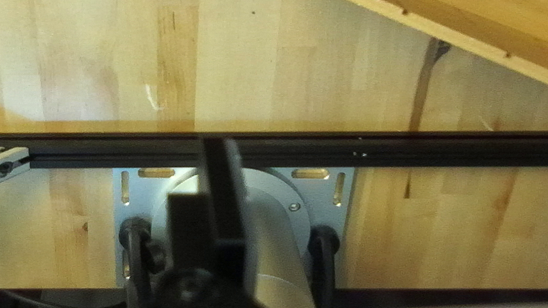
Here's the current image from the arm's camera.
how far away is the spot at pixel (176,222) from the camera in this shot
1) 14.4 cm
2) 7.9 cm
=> 1
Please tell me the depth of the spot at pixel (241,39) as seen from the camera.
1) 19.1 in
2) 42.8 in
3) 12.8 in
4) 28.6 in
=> 1
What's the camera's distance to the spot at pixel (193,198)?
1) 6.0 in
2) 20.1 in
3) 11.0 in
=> 1
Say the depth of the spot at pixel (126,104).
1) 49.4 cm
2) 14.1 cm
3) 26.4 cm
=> 1
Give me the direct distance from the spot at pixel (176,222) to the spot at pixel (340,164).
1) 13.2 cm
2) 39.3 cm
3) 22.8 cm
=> 2
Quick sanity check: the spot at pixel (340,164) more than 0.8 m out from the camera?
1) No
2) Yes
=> 1
